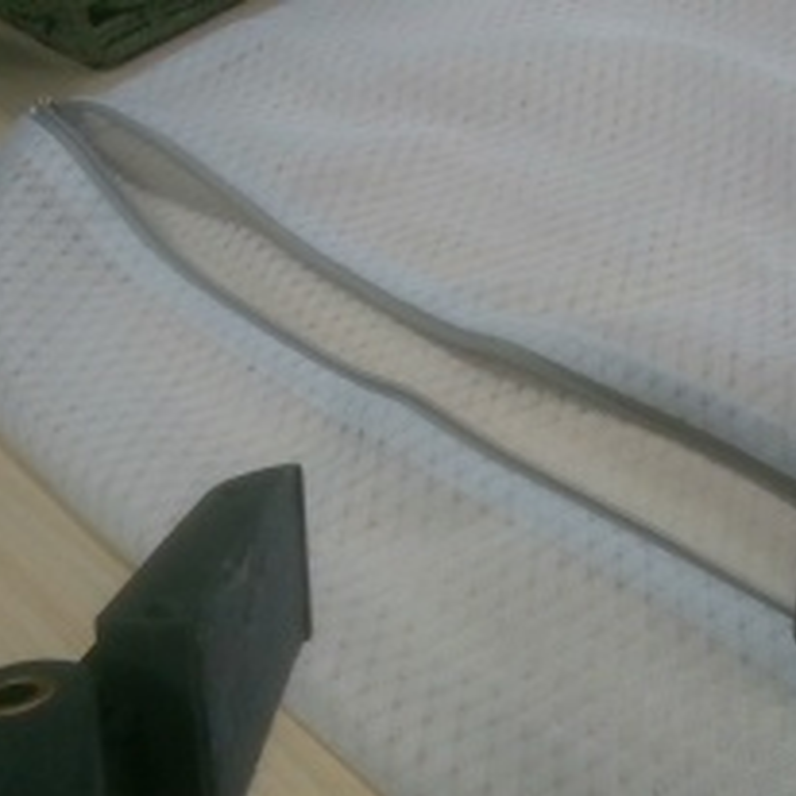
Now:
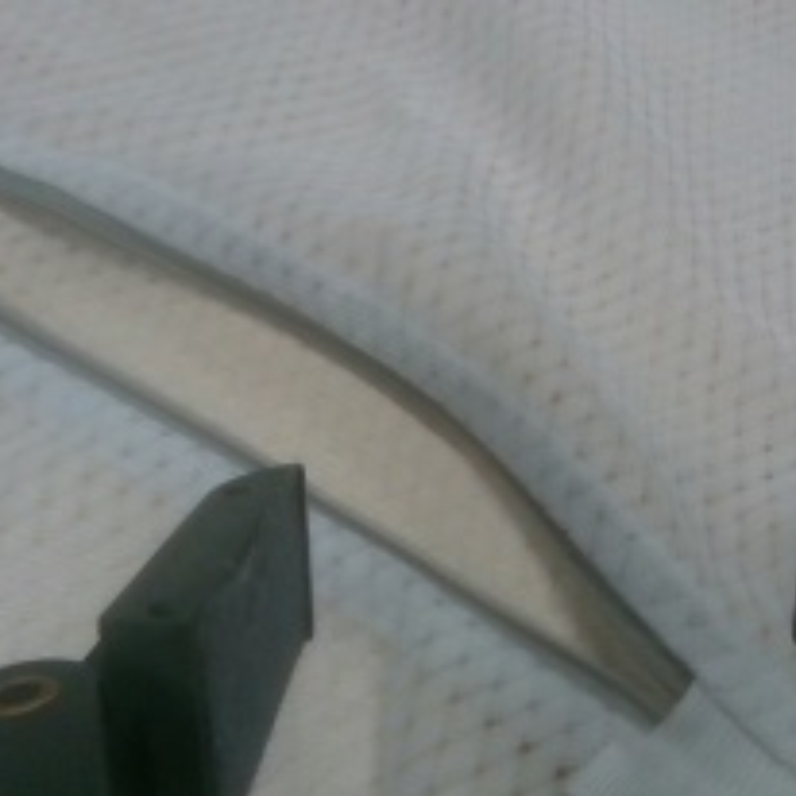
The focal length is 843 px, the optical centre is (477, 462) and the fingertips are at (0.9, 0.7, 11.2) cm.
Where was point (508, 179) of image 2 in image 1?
out of view
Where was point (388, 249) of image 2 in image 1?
[793, 382]
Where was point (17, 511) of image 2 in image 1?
[511, 590]
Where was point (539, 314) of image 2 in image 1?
out of view
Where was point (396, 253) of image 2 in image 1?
out of view
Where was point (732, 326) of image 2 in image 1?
out of view
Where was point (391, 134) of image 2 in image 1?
[757, 285]
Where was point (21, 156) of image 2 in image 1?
[474, 319]
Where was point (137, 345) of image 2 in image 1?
[580, 462]
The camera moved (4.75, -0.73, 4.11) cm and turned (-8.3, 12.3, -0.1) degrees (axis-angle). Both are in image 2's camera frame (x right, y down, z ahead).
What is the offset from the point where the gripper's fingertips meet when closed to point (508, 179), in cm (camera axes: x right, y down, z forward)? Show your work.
Match in image 1: out of view, so can't triangulate
Depth by eye ≈ 19.6 cm
Right of the camera = (x - centre x) · depth / focal length = (508 - 477) · 19.6 / 843 = 0.7 cm
Down from the camera = (y - centre y) · depth / focal length = (179 - 462) · 19.6 / 843 = -6.6 cm
From the fingertips = (right, down, depth) - fingertips = (0.7, -6.6, 19.6) - (0.9, 0.7, 11.2) = (-0.2, -7.3, 8.4) cm
Between the fingers? no
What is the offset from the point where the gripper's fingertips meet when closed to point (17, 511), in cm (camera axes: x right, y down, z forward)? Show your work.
Match in image 1: (511, 590)
Lens distortion: small
Without the rotation = (511, 590) rotated by (8.3, -12.3, 0.1) degrees = (329, 467)
Shift in x = 329 - 17 = 312 px
Pixels from centre = 329 - 477 = -148 px
Depth = (focal length · move right - pixels from centre · move ahead) / shift = (843 · 4.75 - (-148) · 4.11) / 312 = (4004.25 - (-608.28)) / 312 = 4612.53 / 312 = 14.8 cm
Right of the camera = (x - centre x) · depth / focal length = (17 - 477) · 14.8 / 843 = -8.1 cm
Down from the camera = (y - centre y) · depth / focal length = (511 - 462) · 14.8 / 843 = 0.9 cm
From the fingertips = (right, down, depth) - fingertips = (-8.1, 0.9, 14.8) - (0.9, 0.7, 11.2) = (-9.0, 0.2, 3.6) cm
Between the fingers? no
